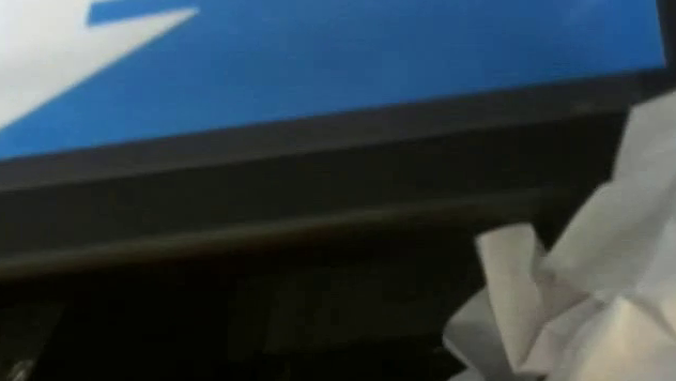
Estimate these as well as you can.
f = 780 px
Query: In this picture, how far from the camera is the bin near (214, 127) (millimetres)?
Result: I'd say 156 millimetres.
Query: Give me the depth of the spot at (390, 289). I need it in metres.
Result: Maybe 0.549 metres.
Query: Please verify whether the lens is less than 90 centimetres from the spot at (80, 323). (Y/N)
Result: Y
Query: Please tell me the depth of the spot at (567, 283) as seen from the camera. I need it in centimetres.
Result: Depth: 12.9 centimetres.
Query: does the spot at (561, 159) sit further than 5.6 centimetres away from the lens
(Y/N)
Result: Y
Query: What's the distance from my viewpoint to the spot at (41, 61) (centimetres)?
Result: Close to 18.1 centimetres.
